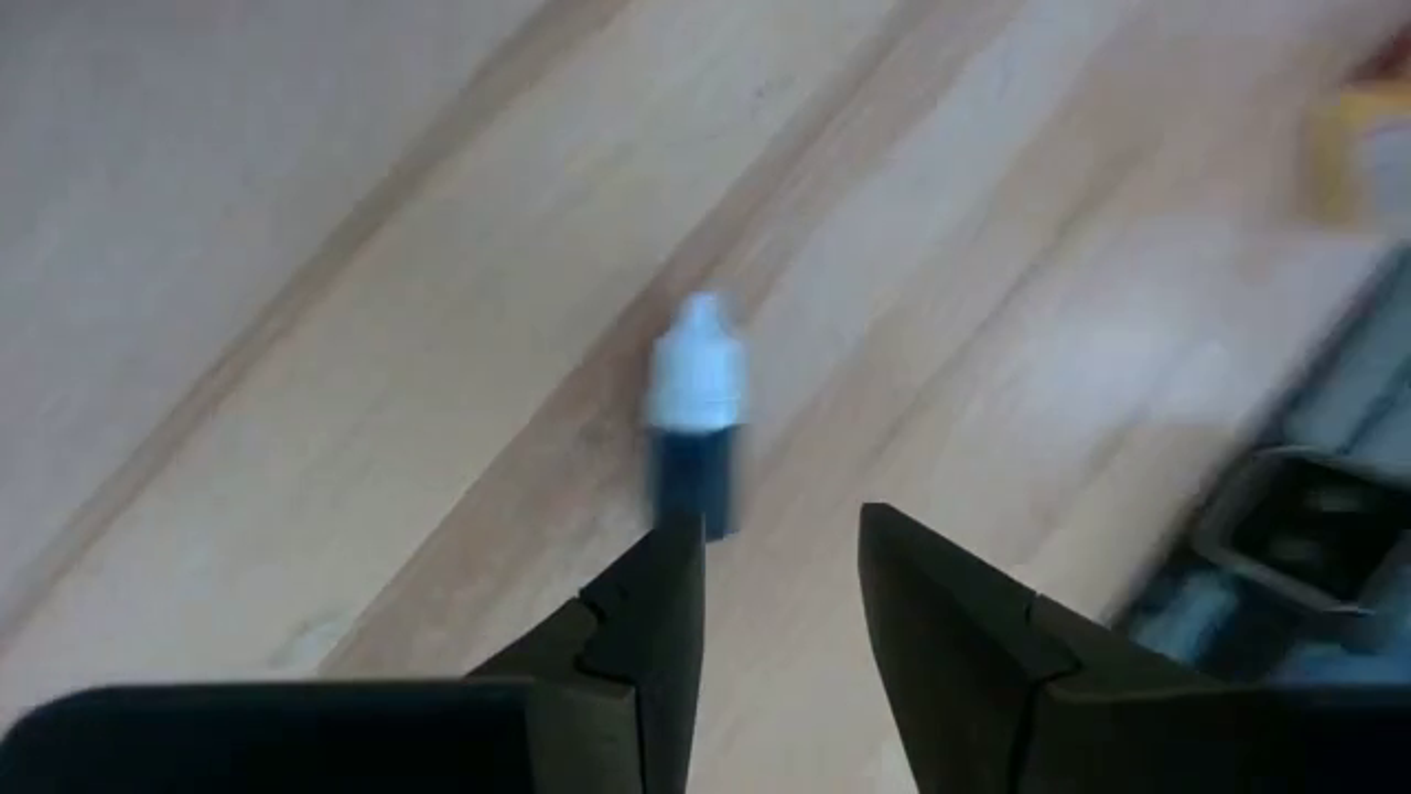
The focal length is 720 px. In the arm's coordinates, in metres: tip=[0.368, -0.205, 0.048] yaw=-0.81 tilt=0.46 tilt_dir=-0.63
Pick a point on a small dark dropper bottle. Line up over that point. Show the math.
Small dark dropper bottle: at (697, 353)
Going straight down, the gripper lands at: (688, 462)
Gap right in the picture ~ 0.004 m
Gap up in the picture ~ 0.021 m
Picture right, in the arm's axes = (cos(yaw), sin(yaw)) = (cos(-0.81), sin(-0.81)) = (0.689, -0.724)
Picture up, in the arm's axes = (-sin(yaw), cos(yaw)) = (0.724, 0.689)
Move = gap right * picture right + gap up * picture up = 0.004 * (0.689, -0.724) + 0.021 * (0.724, 0.689) = (0.018, 0.012) m
Goal = tip + move = (0.368, -0.205) + (0.018, 0.012) = (0.386, -0.193) m
Distance to move = sqrt(0.018**2 + 0.012**2) = 0.022 m
Lined up before the move (within 0.02 m)? 0.022 >= 0.02, so no
